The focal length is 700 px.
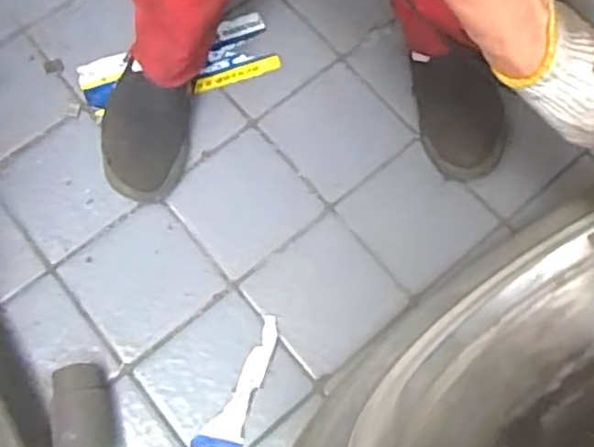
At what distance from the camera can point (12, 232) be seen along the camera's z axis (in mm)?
848

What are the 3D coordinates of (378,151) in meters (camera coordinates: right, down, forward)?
(0.104, -0.092, 0.889)

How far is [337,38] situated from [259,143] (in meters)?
0.186

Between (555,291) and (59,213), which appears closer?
(555,291)

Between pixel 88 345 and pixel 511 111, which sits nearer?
pixel 88 345

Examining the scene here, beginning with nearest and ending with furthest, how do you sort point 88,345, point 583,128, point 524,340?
point 583,128 < point 524,340 < point 88,345

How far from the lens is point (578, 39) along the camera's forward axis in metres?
0.458

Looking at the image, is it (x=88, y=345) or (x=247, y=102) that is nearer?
(x=88, y=345)

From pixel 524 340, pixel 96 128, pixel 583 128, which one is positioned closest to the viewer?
pixel 583 128

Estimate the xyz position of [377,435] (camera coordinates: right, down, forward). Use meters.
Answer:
(0.063, 0.167, 0.555)

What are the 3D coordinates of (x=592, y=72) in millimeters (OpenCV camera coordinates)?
(195, -99, 454)

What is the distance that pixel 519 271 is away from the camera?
2.277 feet

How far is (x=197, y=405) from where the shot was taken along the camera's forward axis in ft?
2.590

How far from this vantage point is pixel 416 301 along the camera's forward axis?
0.831 m

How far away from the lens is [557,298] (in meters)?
0.680

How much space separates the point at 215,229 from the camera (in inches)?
33.88

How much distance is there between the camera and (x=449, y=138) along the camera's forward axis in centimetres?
81.6

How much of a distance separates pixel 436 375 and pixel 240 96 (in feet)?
1.495

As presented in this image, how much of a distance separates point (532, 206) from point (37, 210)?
0.619 meters

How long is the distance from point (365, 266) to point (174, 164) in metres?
0.268

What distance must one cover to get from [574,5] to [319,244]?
1.469 feet

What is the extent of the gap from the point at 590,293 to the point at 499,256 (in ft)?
0.328

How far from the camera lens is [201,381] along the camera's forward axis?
0.798 meters
